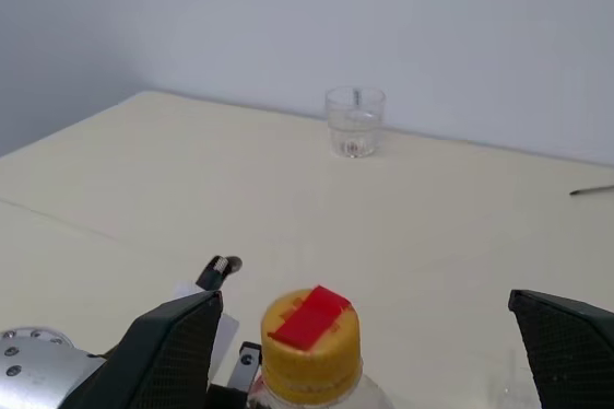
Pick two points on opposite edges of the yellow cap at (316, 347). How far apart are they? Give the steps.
Real span: about 2.5 cm
Opposite edges: (261, 347), (359, 347)
Span in pixels = 359 - 261 = 98 px
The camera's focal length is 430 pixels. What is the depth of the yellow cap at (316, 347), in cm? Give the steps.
Depth = focal length * real span / span in pixels = 430 * 2.5 / 98 = 11.0 cm
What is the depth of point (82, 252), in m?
0.48
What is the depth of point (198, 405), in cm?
8.5
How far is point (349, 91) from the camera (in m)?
0.65
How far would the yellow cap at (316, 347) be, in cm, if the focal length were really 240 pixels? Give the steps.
Depth = focal length * real span / span in pixels = 240 * 2.5 / 98 = 6.1 cm
